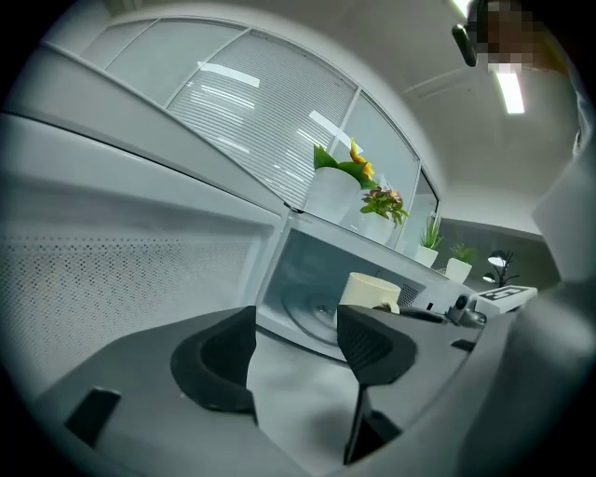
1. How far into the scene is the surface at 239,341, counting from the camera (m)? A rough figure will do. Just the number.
0.07
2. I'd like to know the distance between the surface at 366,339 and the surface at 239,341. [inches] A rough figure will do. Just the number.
3
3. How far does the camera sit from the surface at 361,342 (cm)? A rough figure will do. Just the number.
6
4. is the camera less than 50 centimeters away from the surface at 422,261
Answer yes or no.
yes
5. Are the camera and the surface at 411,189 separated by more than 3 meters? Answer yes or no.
no
